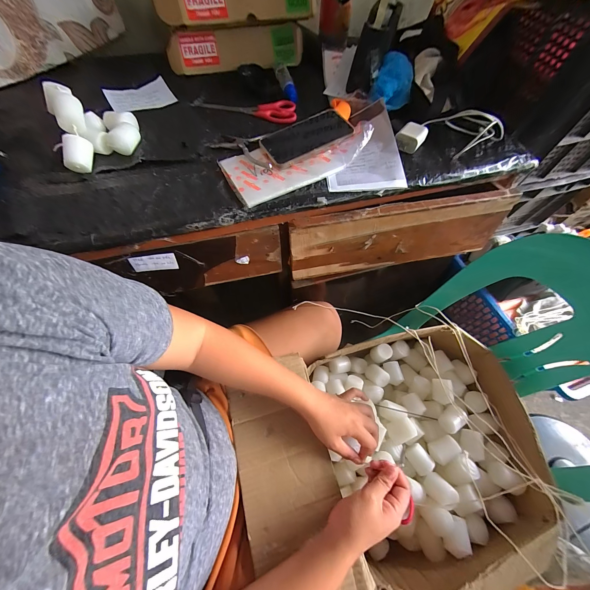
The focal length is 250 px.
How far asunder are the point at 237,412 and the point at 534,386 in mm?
556

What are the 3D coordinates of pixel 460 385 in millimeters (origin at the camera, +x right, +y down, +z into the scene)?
(339, 186, 524)

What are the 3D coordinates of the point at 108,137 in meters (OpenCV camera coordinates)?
(-0.313, -0.264, 0.427)

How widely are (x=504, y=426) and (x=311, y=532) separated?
1.264 ft

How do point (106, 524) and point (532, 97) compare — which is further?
point (532, 97)

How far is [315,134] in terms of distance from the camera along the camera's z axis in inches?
16.87

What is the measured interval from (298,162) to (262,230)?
13.0cm

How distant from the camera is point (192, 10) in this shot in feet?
1.539

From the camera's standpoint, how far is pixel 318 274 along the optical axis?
51.8 cm

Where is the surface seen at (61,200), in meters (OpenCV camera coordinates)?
(-0.360, -0.146, 0.394)

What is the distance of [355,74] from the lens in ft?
1.646

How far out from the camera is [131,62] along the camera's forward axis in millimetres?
598

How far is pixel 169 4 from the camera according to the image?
1.560ft

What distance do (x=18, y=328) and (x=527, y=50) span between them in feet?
2.781

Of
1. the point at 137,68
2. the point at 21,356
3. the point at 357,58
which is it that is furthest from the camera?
the point at 137,68

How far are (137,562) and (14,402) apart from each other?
0.152 metres

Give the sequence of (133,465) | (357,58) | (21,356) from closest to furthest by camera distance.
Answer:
1. (21,356)
2. (133,465)
3. (357,58)

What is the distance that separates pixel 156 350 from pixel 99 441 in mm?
99

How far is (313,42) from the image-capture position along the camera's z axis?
644 mm

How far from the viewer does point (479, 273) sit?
476mm

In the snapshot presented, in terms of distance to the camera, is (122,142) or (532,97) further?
(532,97)

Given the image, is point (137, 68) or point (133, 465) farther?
point (137, 68)

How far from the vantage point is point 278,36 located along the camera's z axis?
0.578 meters
